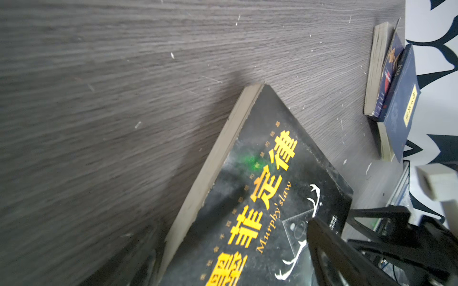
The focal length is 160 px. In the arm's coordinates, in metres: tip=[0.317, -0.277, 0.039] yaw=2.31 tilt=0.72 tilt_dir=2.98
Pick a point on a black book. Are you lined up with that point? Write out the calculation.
Black book: pixel (268, 183)
Where the gripper would land, going straight down: (224, 220)
Offset right in the picture ≈ 0.037 m
Offset up in the picture ≈ 0.017 m
Picture right, in the arm's axes = (cos(yaw), sin(yaw)) = (cos(2.31), sin(2.31)) = (-0.674, 0.739)
Picture up, in the arm's axes = (-sin(yaw), cos(yaw)) = (-0.739, -0.674)
Move = offset right · picture right + offset up · picture up = 0.037 · (-0.674, 0.739) + 0.017 · (-0.739, -0.674) = (-0.038, 0.016) m
Goal = tip + move = (0.317, -0.277) + (-0.038, 0.016) = (0.279, -0.261) m
Length of the move = √((-0.038)² + 0.016²) = 0.041 m
Lined up (within 0.02 m)? 0.041 ≥ 0.02, so no
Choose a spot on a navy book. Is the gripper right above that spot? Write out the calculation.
Navy book: pixel (395, 119)
Where the gripper would land, going straight down: (224, 220)
Offset right in the picture ≈ 0.370 m
Offset up in the picture ≈ 0.071 m
Picture right, in the arm's axes = (cos(yaw), sin(yaw)) = (cos(2.31), sin(2.31)) = (-0.674, 0.739)
Picture up, in the arm's axes = (-sin(yaw), cos(yaw)) = (-0.739, -0.674)
Move = offset right · picture right + offset up · picture up = 0.370 · (-0.674, 0.739) + 0.071 · (-0.739, -0.674) = (-0.302, 0.226) m
Goal = tip + move = (0.317, -0.277) + (-0.302, 0.226) = (0.015, -0.051) m
Length of the move = √((-0.302)² + 0.226²) = 0.377 m
Lined up (within 0.02 m)? 0.377 ≥ 0.02, so no
